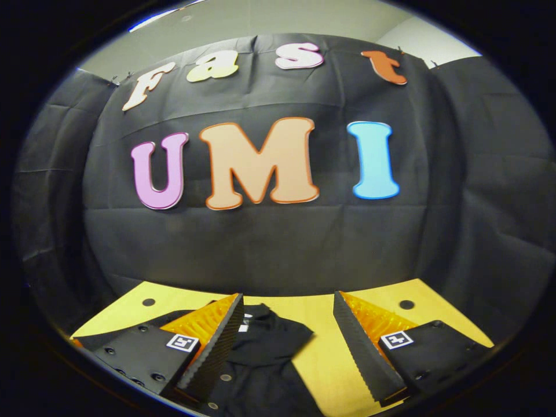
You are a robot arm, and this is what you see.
Q: distance from camera to the spot at x=433, y=202?
[1] 52.3 centimeters
[2] 32.2 centimeters
A: 1
Q: Quick one: depth of the rumpled collar located at x=270, y=336?
[1] 30.8 centimeters
[2] 51.6 centimeters
[3] 86.3 centimeters
A: 1
Q: Can you measure the rumpled collar located at x=270, y=336 to the spot at x=180, y=304?
[1] 32.5 centimeters
[2] 57.7 centimeters
A: 1
